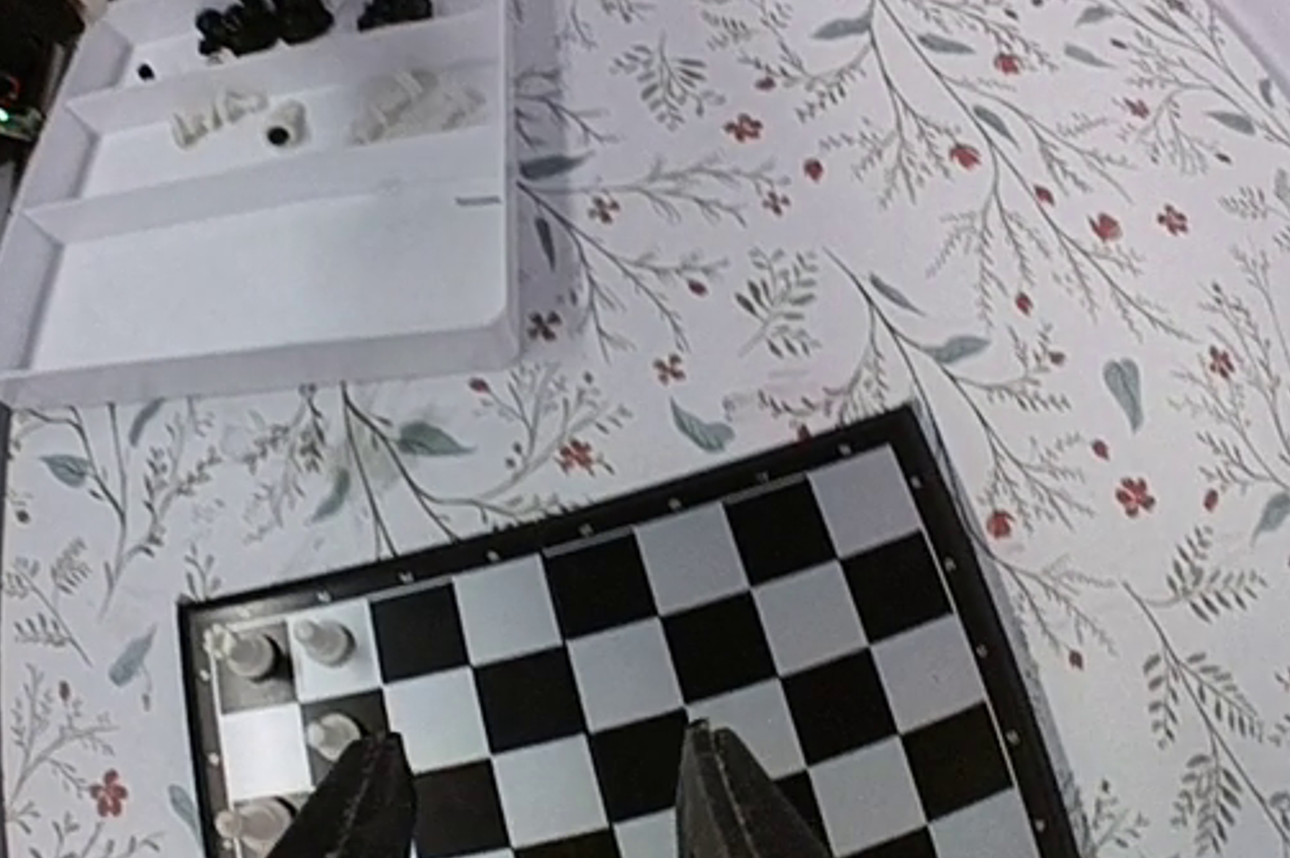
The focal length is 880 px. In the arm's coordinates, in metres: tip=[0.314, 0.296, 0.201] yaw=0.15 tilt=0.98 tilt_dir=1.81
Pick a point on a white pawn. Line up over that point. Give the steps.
White pawn: at (327, 643)
Spot straight below the gripper: (619, 779)
Offset right in the image ≈ -0.095 m
Offset up in the image ≈ 0.047 m
Image right, in the arm's axes = (cos(yaw), sin(yaw)) = (cos(0.15), sin(0.15)) = (0.989, 0.149)
Image up, in the arm's axes = (-sin(yaw), cos(yaw)) = (-0.149, 0.989)
Move = offset right × image right + offset up × image up = -0.095 × (0.989, 0.149) + 0.047 × (-0.149, 0.989) = (-0.101, 0.032) m
New position = tip + move = (0.314, 0.296) + (-0.101, 0.032) = (0.213, 0.328) m
Distance to move = √((-0.101)² + 0.032²) = 0.106 m
Lined up to begin with (within 0.02 m)? 0.106 ≥ 0.02, so no
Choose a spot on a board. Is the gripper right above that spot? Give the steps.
Board: at (790, 597)
Spot straight below the gripper: (619, 779)
Offset right in the image ≈ 0.059 m
Offset up in the image ≈ 0.055 m
Image right, in the arm's axes = (cos(yaw), sin(yaw)) = (cos(0.15), sin(0.15)) = (0.989, 0.149)
Image up, in the arm's axes = (-sin(yaw), cos(yaw)) = (-0.149, 0.989)
Move = offset right × image right + offset up × image up = 0.059 × (0.989, 0.149) + 0.055 × (-0.149, 0.989) = (0.050, 0.063) m
New position = tip + move = (0.314, 0.296) + (0.050, 0.063) = (0.364, 0.359) m
Distance to move = √(0.050² + 0.063²) = 0.080 m
Lined up (within 0.02 m)? 0.080 ≥ 0.02, so no
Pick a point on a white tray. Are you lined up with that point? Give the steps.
White tray: at (229, 263)
Spot straight below the gripper: (619, 779)
Offset right in the image ≈ -0.171 m
Offset up in the image ≈ 0.228 m
Image right, in the arm's axes = (cos(yaw), sin(yaw)) = (cos(0.15), sin(0.15)) = (0.989, 0.149)
Image up, in the arm's axes = (-sin(yaw), cos(yaw)) = (-0.149, 0.989)
Move = offset right × image right + offset up × image up = -0.171 × (0.989, 0.149) + 0.228 × (-0.149, 0.989) = (-0.203, 0.200) m
New position = tip + move = (0.314, 0.296) + (-0.203, 0.200) = (0.111, 0.496) m
Distance to move = √((-0.203)² + 0.200²) = 0.285 m
Lined up (within 0.02 m)? 0.285 ≥ 0.02, so no
